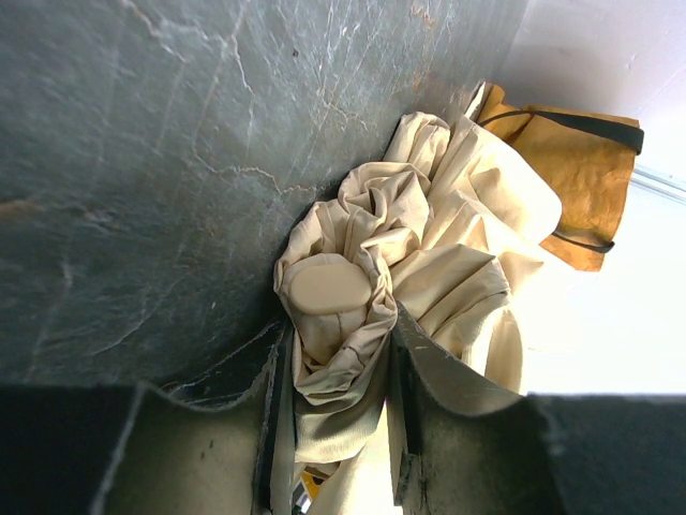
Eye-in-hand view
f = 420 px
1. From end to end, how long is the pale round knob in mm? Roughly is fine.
22 millimetres.
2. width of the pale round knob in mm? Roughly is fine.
14 millimetres.
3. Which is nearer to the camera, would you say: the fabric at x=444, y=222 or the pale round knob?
The pale round knob.
